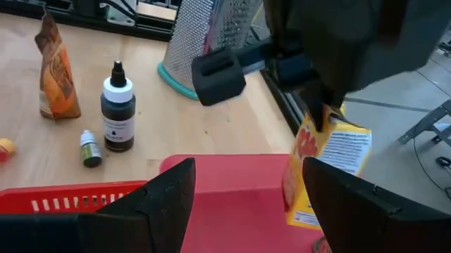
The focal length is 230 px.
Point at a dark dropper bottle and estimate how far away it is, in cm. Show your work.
Position in the image: (118, 112)
Edge pixels: (101, 106), (135, 106)
Apparent size = 135 - 101 = 34 px
True size ≈ 3.4 cm
Distance = focal length × true size / apparent size = 230 × 3.4 / 34 = 23.0 cm
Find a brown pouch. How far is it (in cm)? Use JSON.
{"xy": [54, 70], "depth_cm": 24.2}
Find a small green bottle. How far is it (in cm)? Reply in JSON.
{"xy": [89, 149], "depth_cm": 25.4}
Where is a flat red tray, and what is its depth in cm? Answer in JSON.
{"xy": [239, 190], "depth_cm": 29.9}
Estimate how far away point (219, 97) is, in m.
0.151
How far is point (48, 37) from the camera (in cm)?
22.5
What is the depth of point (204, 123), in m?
0.366
